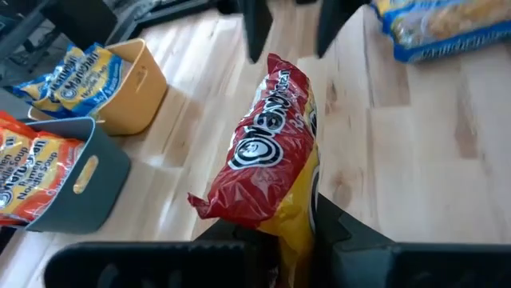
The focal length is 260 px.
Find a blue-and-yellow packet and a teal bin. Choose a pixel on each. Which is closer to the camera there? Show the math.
Blue-and-yellow packet: pixel (93, 84), depth ≈ 39.7 cm
Teal bin: pixel (77, 213), depth ≈ 29.3 cm
Depths: 29.3 < 39.7
Answer: teal bin
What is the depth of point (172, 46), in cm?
52.9
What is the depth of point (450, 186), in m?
0.214
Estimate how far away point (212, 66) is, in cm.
43.7
